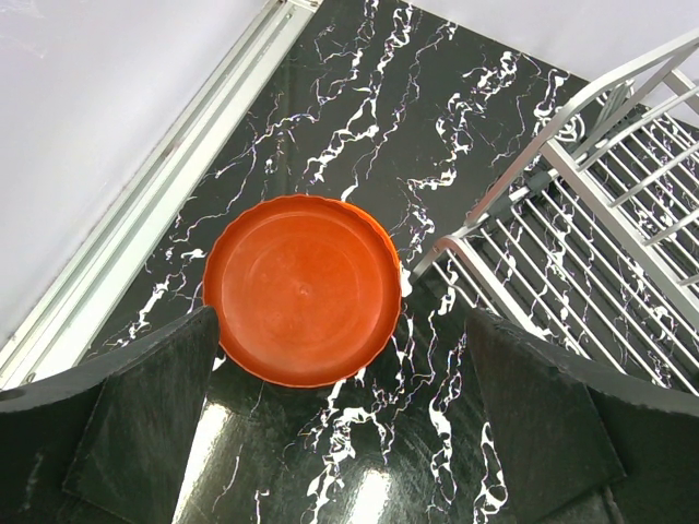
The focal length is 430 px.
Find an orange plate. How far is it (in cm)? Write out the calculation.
Pixel: (301, 273)
Edges: (203, 291), (400, 291)
Size in pixels = 400 − 203 = 197 px
True size ≈ 17.8 cm
Distance = focal length × true size ÷ size in pixels = 430 × 17.8 ÷ 197 = 38.9 cm
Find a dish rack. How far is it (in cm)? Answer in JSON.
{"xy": [576, 248], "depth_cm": 49.3}
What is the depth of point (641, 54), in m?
0.551
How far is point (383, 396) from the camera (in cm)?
39.6
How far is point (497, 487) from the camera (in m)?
0.381
